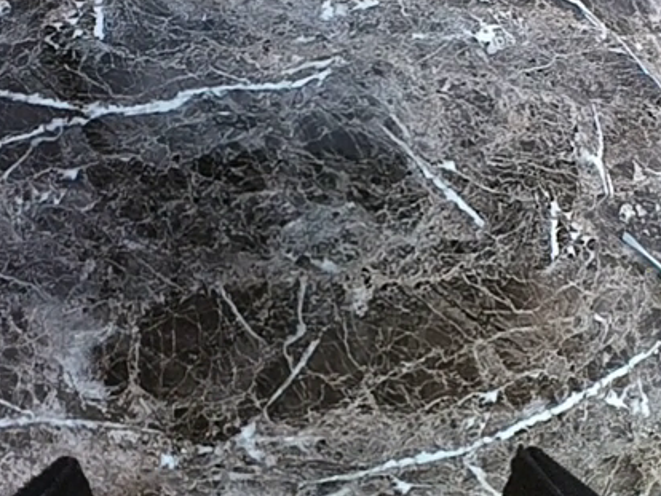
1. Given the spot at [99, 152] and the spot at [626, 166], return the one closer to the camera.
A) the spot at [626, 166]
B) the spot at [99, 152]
B
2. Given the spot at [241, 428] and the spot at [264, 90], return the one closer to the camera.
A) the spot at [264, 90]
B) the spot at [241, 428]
B
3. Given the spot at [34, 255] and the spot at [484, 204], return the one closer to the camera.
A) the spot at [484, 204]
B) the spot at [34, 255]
B
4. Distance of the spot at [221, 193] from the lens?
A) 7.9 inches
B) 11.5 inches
B
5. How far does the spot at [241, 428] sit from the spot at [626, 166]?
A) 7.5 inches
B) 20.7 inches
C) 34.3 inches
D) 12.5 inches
D
